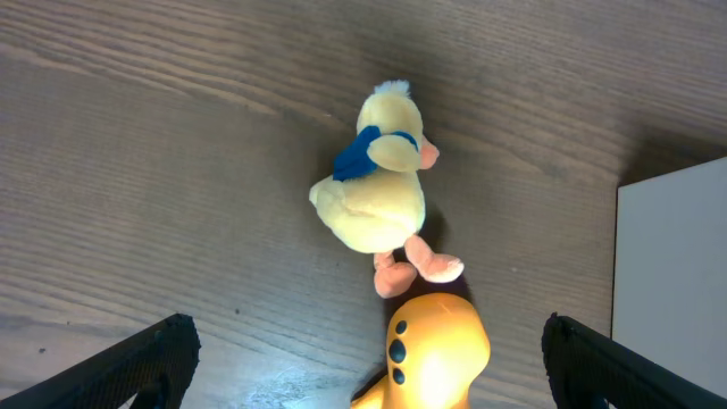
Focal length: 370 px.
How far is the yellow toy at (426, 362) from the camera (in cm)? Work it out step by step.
Physical size ≈ 5.5 cm
Endpoints: (387, 344), (470, 382)
Apparent size = √((470 - 387)² + (382 - 344)²) = 91 px
Depth = focal length · physical size / apparent size = 370 · 5.5 / 91 = 22.4 cm
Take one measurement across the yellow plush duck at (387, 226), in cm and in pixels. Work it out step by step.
Physical size ≈ 12.8 cm
Endpoints: (359, 119), (404, 290)
Apparent size = √((404 - 359)² + (290 - 119)²) = 177 px
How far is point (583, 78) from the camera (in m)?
0.321
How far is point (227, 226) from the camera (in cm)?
28.2
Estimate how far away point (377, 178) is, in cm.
23.2
